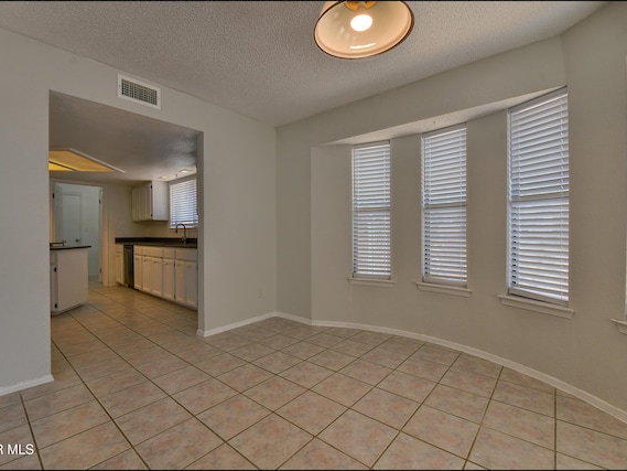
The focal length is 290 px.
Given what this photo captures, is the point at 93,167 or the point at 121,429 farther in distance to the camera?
the point at 93,167

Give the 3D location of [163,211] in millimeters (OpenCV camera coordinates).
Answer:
(-3128, -505, 6020)

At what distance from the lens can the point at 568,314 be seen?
2.07 m

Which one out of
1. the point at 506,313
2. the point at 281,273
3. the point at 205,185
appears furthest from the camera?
the point at 281,273

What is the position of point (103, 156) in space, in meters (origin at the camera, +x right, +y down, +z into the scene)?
(-2.99, -1.13, 4.08)

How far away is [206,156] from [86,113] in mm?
1081

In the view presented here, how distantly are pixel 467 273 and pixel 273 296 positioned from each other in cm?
238

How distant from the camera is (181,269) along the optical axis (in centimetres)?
432

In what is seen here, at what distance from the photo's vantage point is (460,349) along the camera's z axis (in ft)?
9.10

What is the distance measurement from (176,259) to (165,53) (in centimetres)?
298

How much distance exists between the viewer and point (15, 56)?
200cm

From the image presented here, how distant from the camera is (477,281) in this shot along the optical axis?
8.67 feet

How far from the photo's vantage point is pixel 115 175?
5.41m

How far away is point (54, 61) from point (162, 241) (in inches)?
171

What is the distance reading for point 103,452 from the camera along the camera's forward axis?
146 cm

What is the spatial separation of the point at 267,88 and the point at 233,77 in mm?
351

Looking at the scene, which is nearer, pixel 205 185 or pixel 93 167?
pixel 205 185

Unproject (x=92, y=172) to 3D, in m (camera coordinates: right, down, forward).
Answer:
(-3.83, -1.09, 4.97)

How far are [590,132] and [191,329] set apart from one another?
157 inches

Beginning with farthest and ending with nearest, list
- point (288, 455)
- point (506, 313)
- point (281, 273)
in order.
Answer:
point (281, 273) → point (506, 313) → point (288, 455)

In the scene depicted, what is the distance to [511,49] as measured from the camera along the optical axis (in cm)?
225

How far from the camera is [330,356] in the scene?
266 centimetres

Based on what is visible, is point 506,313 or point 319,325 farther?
point 319,325
